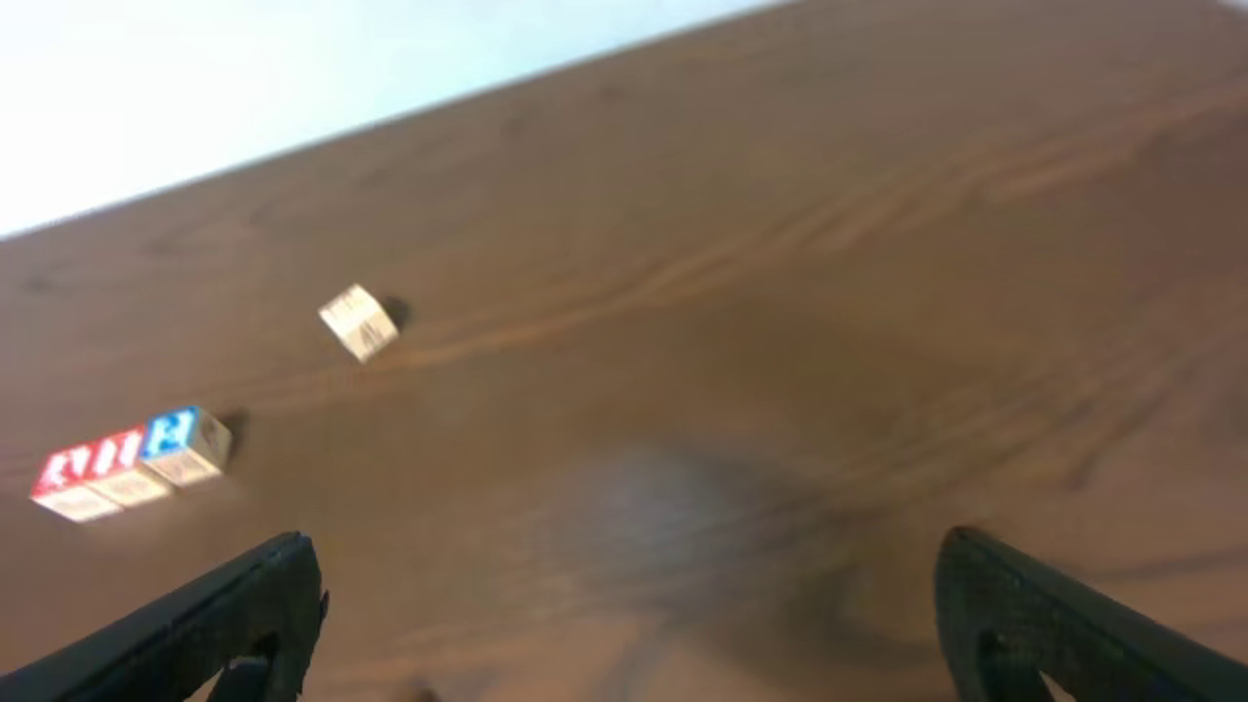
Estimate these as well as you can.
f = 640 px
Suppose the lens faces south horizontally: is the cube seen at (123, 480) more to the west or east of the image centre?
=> East.
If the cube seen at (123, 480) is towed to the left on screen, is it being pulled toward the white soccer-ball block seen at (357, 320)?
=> No.
